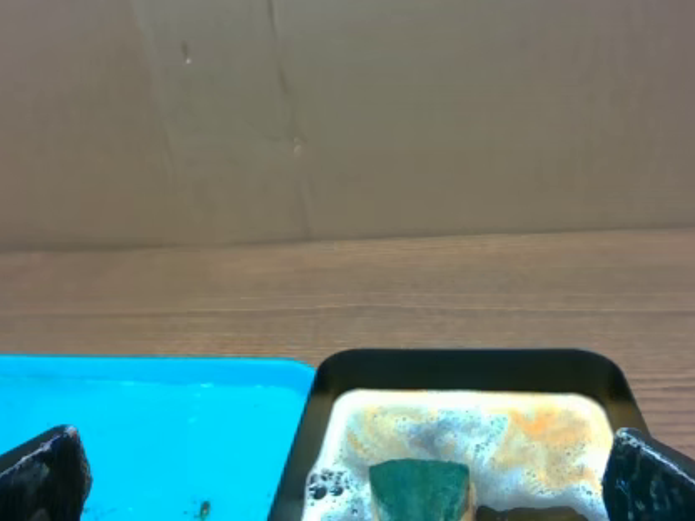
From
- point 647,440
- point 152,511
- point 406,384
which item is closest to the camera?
point 647,440

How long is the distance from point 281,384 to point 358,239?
279mm

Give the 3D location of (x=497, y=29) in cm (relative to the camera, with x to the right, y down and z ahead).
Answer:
(14.4, -22.3, 52.1)

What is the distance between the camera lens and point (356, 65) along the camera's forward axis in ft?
1.829

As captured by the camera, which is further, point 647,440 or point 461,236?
point 461,236

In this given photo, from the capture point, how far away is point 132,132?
632 mm

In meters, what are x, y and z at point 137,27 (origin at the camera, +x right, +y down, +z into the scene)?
(-0.225, -0.250, 0.574)

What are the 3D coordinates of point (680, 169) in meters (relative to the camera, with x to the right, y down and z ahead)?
(0.341, -0.093, 0.554)

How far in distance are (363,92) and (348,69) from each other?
28 millimetres

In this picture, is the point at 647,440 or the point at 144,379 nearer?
the point at 647,440

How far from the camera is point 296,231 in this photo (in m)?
0.660

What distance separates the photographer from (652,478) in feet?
0.270

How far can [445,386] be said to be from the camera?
37.2 cm

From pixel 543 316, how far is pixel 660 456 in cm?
39.9

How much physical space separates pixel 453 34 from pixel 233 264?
342 mm

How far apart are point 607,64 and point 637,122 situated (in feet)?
0.222

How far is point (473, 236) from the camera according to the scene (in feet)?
2.048

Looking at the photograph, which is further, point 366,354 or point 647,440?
point 366,354

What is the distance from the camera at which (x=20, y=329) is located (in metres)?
0.541

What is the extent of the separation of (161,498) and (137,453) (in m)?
0.048

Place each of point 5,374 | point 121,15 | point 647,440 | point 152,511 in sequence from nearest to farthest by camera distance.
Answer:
point 647,440, point 152,511, point 5,374, point 121,15

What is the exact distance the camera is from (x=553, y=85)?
536 millimetres

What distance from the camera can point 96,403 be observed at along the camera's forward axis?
413mm
